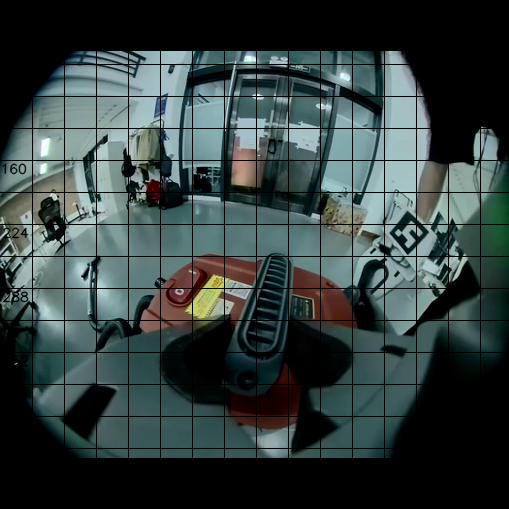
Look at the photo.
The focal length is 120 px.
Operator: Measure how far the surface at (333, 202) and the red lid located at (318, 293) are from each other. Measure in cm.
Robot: 204.4cm
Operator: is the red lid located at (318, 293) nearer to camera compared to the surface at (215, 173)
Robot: yes
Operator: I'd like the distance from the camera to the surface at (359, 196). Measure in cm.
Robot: 172.5cm
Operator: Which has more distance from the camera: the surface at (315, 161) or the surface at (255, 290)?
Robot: the surface at (315, 161)
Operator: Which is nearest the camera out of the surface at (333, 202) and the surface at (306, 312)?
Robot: the surface at (306, 312)
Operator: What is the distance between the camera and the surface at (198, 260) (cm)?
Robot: 17.7cm
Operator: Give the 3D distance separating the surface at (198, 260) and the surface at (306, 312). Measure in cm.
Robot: 16.7cm
